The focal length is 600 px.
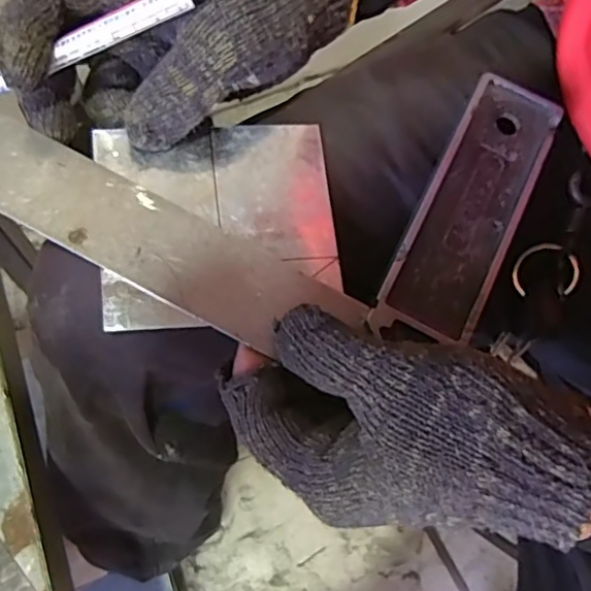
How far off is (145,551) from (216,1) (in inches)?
20.12

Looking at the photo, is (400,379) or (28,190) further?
(28,190)

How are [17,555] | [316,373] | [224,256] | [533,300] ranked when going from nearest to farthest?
[316,373], [224,256], [17,555], [533,300]

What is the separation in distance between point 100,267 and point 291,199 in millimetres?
97

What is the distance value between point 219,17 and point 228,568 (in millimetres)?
739

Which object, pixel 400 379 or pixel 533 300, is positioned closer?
pixel 400 379

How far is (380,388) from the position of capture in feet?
0.741

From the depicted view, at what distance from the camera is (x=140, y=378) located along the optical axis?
0.917ft

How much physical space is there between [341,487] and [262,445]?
36mm

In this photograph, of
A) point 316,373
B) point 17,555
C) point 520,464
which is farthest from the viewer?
point 17,555

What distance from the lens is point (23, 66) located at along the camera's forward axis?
24.7 cm

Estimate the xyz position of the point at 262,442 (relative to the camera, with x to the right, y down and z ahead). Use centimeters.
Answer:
(-1.4, 6.1, 24.3)

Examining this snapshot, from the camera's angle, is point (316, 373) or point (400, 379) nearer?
point (400, 379)

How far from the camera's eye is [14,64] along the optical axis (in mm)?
245

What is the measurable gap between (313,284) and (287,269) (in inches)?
0.54

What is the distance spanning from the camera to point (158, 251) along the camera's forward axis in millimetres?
269

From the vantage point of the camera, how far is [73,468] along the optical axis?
0.389 metres

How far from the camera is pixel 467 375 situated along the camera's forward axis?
22.2 cm

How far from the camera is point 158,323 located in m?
0.259

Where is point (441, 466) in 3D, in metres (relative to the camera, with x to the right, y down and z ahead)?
(0.051, 0.061, 0.218)

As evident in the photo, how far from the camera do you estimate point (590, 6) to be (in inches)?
14.23

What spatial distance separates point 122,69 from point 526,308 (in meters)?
0.250

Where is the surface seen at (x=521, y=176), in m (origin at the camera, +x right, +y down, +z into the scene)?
(0.110, -0.057, 0.322)
